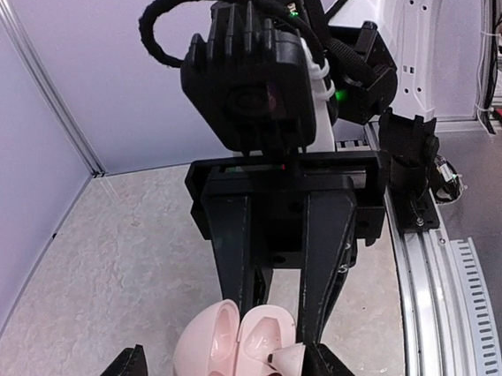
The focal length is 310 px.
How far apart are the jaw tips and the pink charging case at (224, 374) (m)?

0.005m.

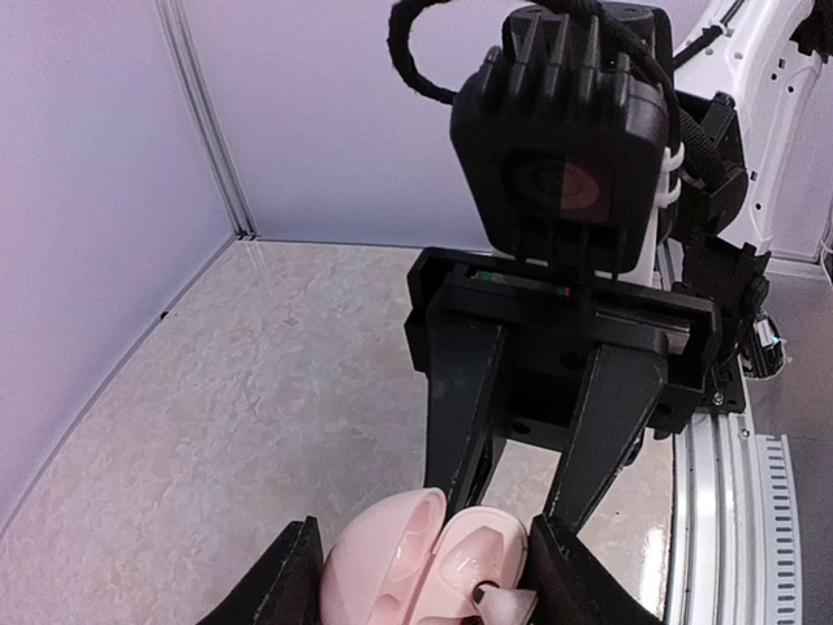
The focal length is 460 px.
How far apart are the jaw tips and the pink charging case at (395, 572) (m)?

0.016m.

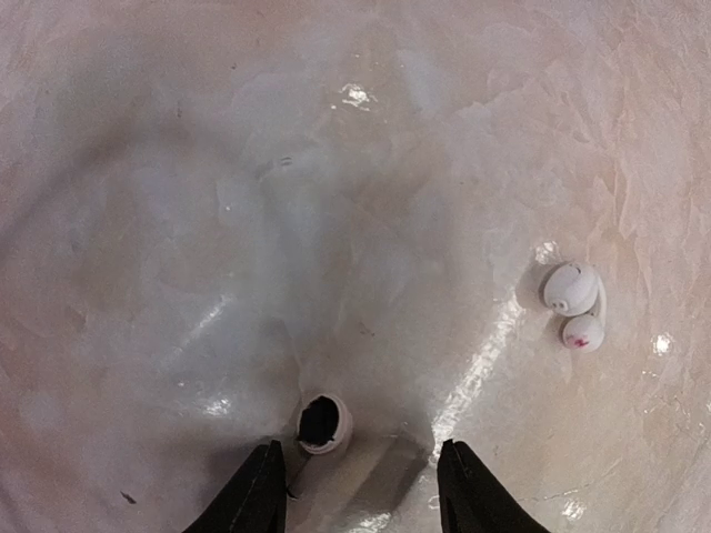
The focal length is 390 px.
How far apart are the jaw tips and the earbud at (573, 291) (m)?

0.074m.

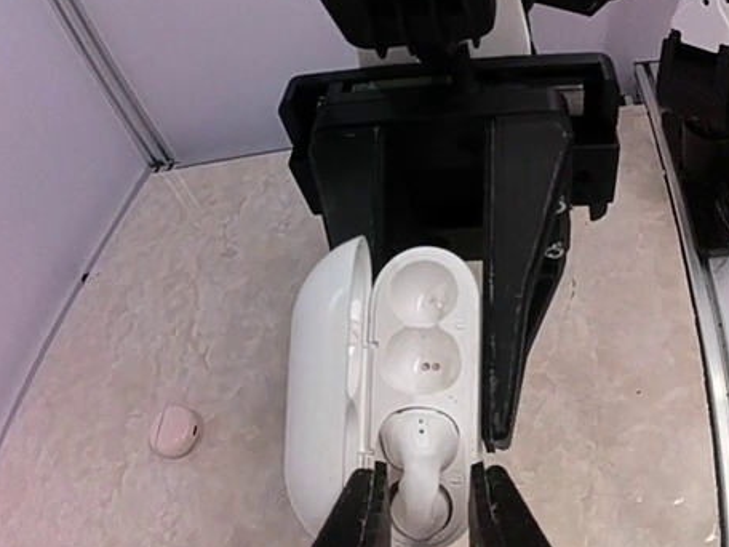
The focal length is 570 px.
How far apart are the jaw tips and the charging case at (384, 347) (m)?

0.032m.

